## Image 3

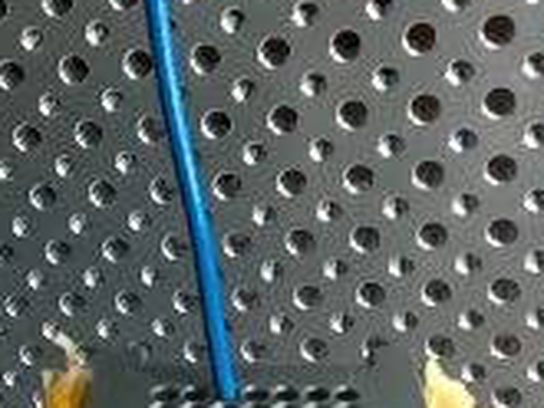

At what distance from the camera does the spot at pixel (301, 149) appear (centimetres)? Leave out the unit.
29.3
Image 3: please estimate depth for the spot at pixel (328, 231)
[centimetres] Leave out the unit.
30.4
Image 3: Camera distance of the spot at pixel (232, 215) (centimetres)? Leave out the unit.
30.6
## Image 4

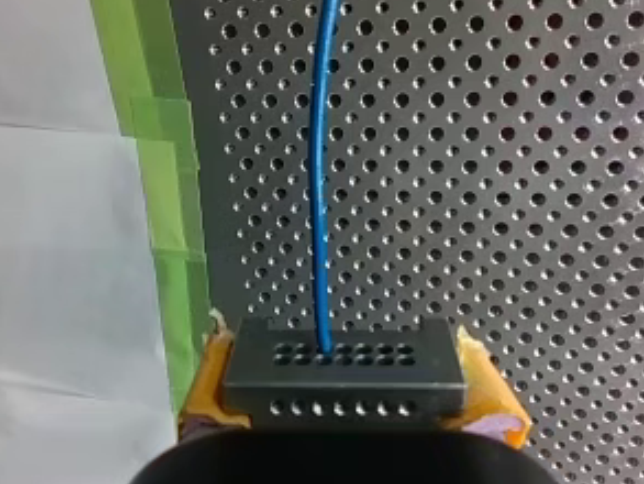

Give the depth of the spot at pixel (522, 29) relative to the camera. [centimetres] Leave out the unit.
35.5
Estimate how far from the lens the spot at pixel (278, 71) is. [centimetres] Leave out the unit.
39.4
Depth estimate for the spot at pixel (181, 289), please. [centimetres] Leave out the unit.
48.4
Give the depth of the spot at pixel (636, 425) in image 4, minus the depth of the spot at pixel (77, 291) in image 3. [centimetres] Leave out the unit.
12.4
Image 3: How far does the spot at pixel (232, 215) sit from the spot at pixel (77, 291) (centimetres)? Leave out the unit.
6.3
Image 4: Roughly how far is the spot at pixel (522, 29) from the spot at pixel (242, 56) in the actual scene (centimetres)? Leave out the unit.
15.8
